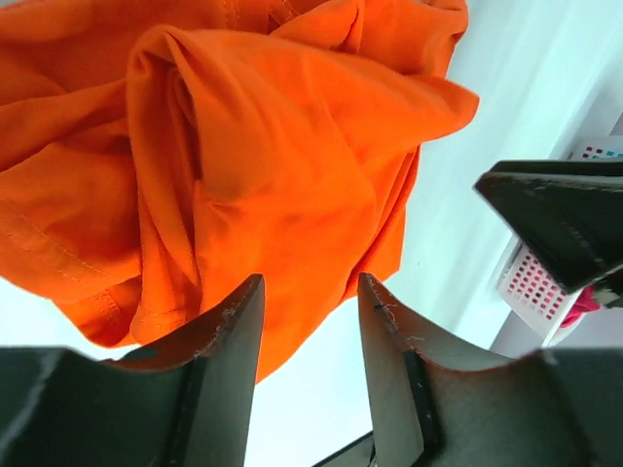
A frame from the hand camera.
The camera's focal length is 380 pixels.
To get my fingers lined up with the orange cloth at (189, 151), which way and how far do I move sideways, in cm? Reply in plain English. Answer: It comes to 4.9 cm to the left.
Give the depth of the orange cloth at (189, 151) relative to the camera. Use cm. Reply in plain English. Answer: Depth: 15.3 cm.
